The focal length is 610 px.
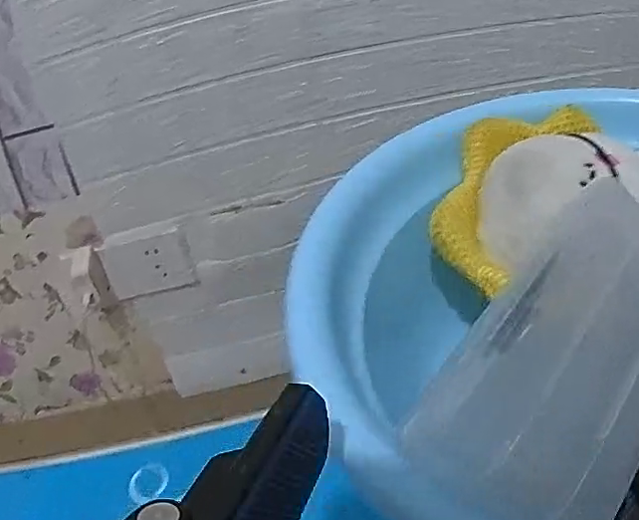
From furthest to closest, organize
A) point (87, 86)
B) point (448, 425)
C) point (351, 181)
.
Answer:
1. point (87, 86)
2. point (351, 181)
3. point (448, 425)

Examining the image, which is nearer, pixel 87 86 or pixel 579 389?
pixel 579 389

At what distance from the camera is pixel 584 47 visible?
26.10 inches

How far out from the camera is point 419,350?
247 mm

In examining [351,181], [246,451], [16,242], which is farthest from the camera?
[16,242]

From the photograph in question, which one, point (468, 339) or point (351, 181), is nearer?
point (468, 339)

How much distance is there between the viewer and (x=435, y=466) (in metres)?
0.141

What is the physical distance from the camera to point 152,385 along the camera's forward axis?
0.916 meters

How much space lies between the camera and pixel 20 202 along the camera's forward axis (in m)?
0.691

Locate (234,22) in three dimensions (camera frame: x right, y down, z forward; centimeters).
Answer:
(-10.0, -24.0, 60.2)

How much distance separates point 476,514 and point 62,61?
0.627m

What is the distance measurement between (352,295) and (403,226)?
50 mm

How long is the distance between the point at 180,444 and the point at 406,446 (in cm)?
16.4

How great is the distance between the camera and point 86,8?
1.860ft

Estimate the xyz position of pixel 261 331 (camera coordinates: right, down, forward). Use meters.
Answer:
(-0.087, 0.101, 0.880)

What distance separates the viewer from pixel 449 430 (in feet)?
0.466

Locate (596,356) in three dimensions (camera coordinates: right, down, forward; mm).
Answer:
(78, 28, 160)

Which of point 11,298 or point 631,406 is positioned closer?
point 631,406

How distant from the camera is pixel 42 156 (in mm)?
662

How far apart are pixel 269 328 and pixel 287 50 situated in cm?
40.3

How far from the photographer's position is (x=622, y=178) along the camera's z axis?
0.214 m

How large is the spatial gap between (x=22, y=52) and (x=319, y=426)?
62.5cm

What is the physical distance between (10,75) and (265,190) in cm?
33.9
